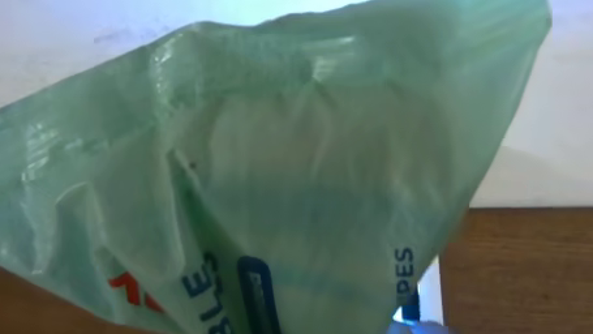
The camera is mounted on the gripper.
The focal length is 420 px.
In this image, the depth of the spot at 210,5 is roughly 18.5 cm.
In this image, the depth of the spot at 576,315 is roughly 19.8 cm.
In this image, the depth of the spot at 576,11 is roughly 15.4 cm.
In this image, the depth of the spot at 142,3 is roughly 19.2 cm.
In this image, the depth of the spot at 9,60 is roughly 24.2 cm.
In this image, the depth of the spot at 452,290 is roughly 22.3 cm.
